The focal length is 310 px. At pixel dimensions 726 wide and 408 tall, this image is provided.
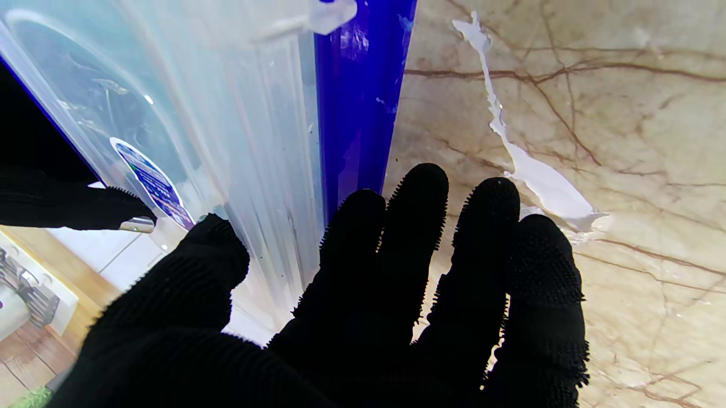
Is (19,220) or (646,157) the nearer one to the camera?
(646,157)

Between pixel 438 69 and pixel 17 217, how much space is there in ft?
0.603

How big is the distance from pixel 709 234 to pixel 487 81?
0.269ft

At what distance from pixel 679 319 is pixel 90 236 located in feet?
2.222

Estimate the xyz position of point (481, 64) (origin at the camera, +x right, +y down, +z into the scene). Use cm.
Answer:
(4.0, -4.7, 9.7)

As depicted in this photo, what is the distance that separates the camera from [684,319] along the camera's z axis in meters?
0.115

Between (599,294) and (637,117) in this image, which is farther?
(599,294)

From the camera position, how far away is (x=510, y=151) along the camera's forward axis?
111 millimetres

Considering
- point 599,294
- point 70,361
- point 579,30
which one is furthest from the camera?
point 70,361

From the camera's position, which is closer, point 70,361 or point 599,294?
point 599,294

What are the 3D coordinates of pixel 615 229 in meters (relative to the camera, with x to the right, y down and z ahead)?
(0.092, 0.005, 0.108)

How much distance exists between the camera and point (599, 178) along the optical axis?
100 millimetres

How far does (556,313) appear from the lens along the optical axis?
9.1 centimetres

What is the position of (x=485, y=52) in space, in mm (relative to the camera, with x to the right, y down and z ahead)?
(40, -49, 94)

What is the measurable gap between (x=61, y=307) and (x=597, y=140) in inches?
24.63

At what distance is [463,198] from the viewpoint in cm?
13.7

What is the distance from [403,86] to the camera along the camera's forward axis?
0.117 m

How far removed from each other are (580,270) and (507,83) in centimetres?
8.4

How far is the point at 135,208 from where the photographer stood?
0.163 m

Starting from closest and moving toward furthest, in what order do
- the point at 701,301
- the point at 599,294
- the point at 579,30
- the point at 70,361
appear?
1. the point at 579,30
2. the point at 701,301
3. the point at 599,294
4. the point at 70,361

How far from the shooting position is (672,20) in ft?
0.224

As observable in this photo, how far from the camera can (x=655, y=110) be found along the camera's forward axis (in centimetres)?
8.1
